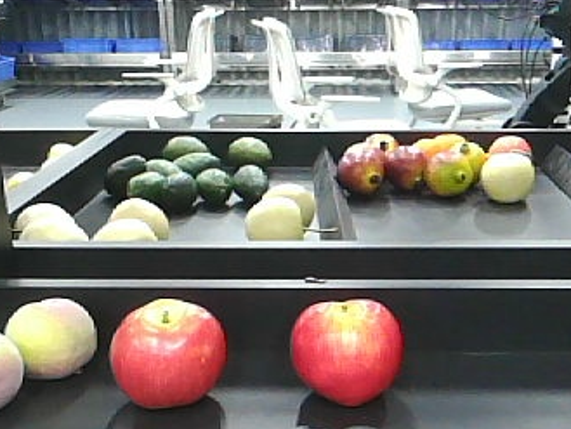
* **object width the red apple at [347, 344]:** 9cm
